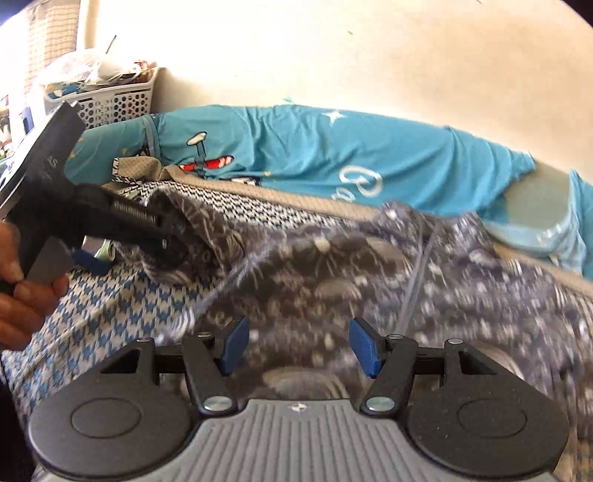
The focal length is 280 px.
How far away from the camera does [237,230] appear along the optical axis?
28.8 centimetres

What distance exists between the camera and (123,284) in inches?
10.65

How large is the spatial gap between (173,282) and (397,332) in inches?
9.29

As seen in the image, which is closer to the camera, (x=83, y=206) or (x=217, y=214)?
(x=83, y=206)

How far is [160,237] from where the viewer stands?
0.195 m

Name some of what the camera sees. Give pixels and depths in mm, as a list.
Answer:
- houndstooth bed cover (111, 315): 234 mm
- white laundry basket (111, 100): 542 mm
- zip (417, 278): 271 mm

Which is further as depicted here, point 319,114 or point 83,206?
point 319,114

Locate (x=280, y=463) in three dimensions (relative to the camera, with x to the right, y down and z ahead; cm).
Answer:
(-0.3, 3.7, 3.9)

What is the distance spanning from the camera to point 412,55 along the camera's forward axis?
1.244 feet

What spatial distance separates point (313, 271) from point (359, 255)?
55 mm

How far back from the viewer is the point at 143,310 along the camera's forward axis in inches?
9.95

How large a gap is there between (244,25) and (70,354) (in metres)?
0.721

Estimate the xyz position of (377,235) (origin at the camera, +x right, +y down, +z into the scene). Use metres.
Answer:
(0.099, -0.026, 0.334)

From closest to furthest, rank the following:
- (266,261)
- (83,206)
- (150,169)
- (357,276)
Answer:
(83,206) → (266,261) → (357,276) → (150,169)

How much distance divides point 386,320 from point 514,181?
32.1 cm

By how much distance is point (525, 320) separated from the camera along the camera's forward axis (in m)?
0.208

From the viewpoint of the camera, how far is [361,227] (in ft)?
1.111

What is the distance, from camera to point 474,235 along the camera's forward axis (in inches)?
12.19
